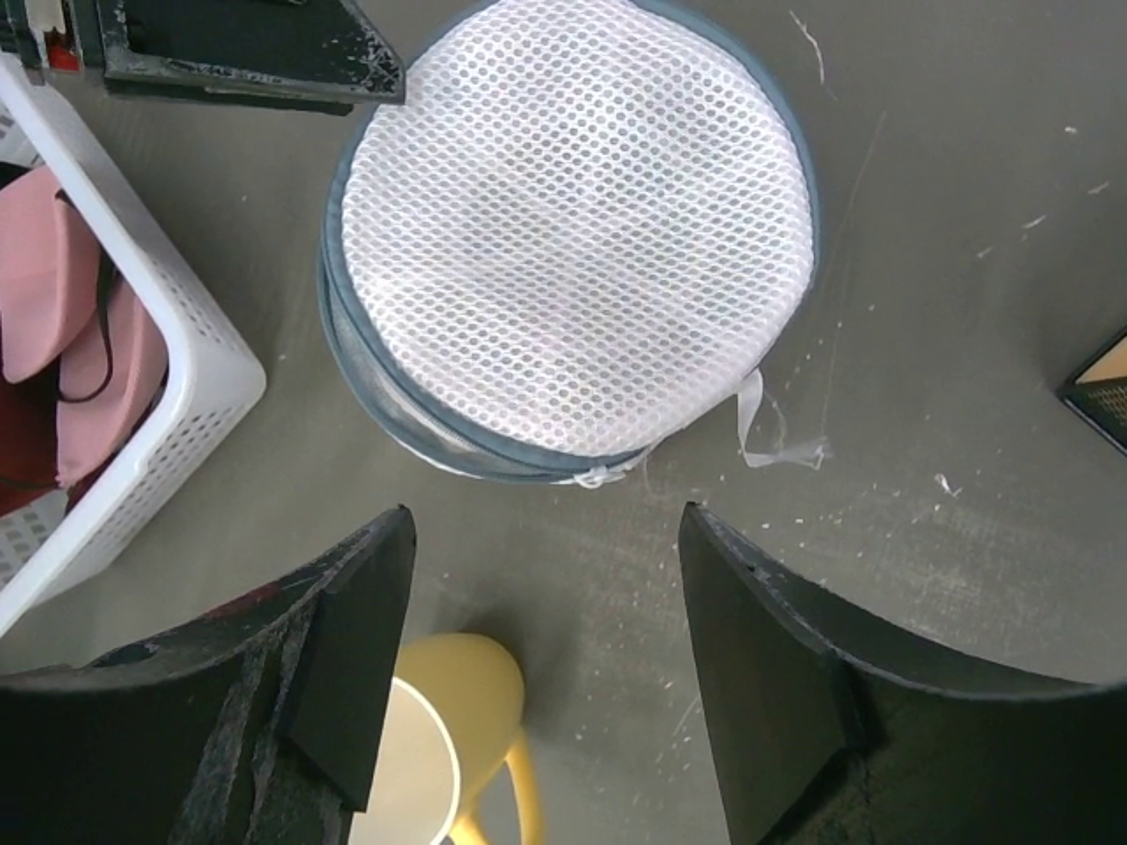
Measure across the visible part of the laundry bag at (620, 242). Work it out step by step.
Real span ≈ 16.2 cm
Opposite edges: (323, 242), (816, 242)
Span in pixels = 816 − 323 = 493 px
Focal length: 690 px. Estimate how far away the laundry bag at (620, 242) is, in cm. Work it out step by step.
Depth = focal length × real span / span in pixels = 690 × 16.2 / 493 = 22.7 cm
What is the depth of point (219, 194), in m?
0.441
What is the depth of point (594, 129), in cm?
23.3
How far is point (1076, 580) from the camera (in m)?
0.299
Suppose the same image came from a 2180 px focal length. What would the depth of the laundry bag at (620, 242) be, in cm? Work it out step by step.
Depth = focal length × real span / span in pixels = 2180 × 16.2 / 493 = 71.6 cm
